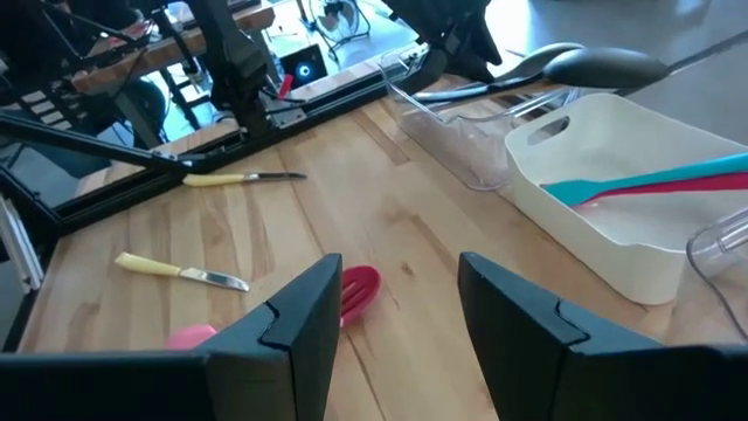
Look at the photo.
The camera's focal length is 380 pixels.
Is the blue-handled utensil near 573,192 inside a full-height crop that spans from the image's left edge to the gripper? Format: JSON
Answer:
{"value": "no"}
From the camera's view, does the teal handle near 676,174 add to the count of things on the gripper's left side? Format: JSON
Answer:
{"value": "no"}
